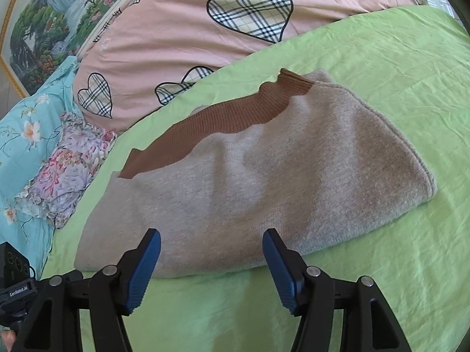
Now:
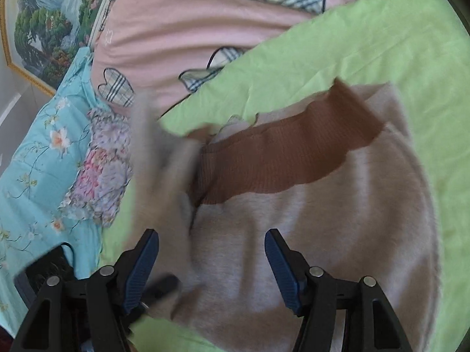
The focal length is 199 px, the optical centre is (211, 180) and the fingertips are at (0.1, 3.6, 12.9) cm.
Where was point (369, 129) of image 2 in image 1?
[305, 87]
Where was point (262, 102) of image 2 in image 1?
[225, 98]
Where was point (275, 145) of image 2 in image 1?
[236, 109]
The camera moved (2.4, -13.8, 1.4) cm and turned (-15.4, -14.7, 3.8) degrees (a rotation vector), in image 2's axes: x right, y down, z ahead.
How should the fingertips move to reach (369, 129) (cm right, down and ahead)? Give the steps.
In image 1: (305, 87)
Lens distortion: too large to triangulate
Estimated depth ≈ 12.7 cm
Right of the camera ≈ 13.7 cm
Down from the camera ≈ -4.4 cm
Offset = (right, down, depth) − fingertips = (13.7, -4.4, 12.7) − (0.1, 3.6, 12.9) = (13.6, -8.0, -0.2) cm
Between the fingers? no
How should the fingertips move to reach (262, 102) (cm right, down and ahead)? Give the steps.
In image 1: (225, 98)
Lens distortion: small
With the camera's turn undone = (225, 98) rotated by (15.4, 14.7, -3.8) degrees = (277, 15)
Disparity in y = 15 − 102 = -87 px
Pixels from centre = 15 − 180 = -165 px
Depth = (focal length × move down − pixels from centre × move ahead) / disparity = (199 × (-13.8) − (-165) × 1.4) / (-87) = (-2746.2 − (-231)) / (-87) = -2515.2 / (-87) = 28.9 cm
Right of the camera ≈ 8.0 cm
Down from the camera ≈ -12.4 cm
Offset = (right, down, depth) − fingertips = (8.0, -12.4, 28.9) − (0.1, 3.6, 12.9) = (7.9, -16.0, 16.0) cm
Between the fingers? no
